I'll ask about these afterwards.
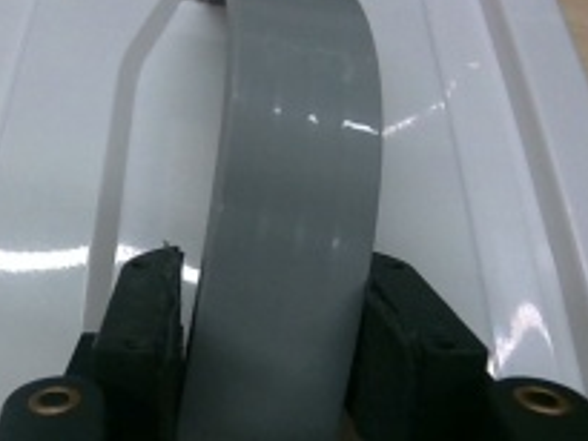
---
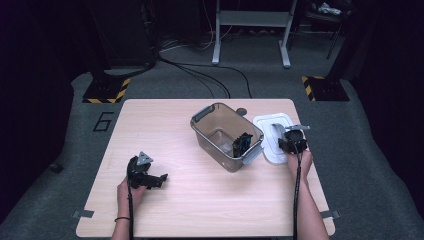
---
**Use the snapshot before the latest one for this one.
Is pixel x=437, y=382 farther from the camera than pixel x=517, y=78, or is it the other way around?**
Looks like pixel x=517, y=78.

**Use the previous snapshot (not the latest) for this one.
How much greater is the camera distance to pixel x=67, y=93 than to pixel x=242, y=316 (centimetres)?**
6.1 cm, approximately.

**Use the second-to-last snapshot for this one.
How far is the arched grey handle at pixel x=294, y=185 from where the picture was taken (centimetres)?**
8.1 cm from the camera.

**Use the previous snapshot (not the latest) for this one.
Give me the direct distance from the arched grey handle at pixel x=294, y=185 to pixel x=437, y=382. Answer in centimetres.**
Somewhere around 3.0 cm.

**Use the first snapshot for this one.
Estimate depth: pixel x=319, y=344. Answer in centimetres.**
Looks like 8.1 cm.

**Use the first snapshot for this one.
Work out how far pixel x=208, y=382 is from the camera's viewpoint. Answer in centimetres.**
7.9 cm from the camera.

